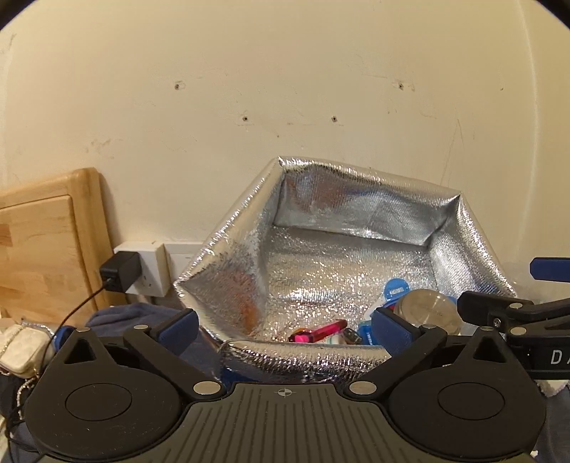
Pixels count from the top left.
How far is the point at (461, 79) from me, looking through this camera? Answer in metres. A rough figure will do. approximately 0.29 metres
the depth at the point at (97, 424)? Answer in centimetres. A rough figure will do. approximately 4 centimetres
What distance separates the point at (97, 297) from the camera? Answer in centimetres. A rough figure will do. approximately 37 centimetres
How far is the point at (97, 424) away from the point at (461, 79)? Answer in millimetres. approximately 507 millimetres
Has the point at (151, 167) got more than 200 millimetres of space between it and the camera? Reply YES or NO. YES
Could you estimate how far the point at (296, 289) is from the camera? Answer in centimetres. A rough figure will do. approximately 34 centimetres
